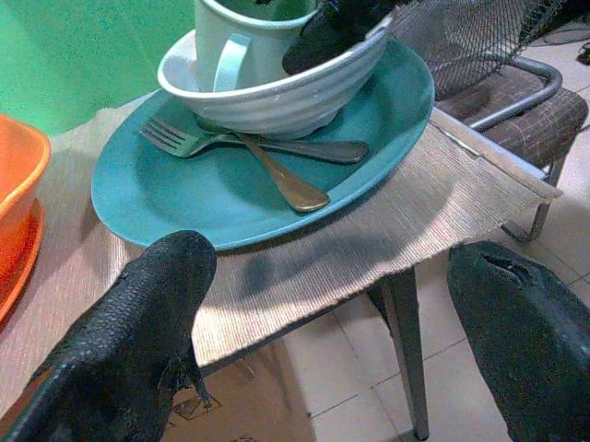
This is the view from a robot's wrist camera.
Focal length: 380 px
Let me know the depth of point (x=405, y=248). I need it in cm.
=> Roughly 17.4 centimeters.
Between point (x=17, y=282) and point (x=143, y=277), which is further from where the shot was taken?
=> Point (x=17, y=282).
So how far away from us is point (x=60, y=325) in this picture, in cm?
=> Roughly 20.3 centimeters.
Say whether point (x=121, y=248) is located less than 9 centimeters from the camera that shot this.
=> No.
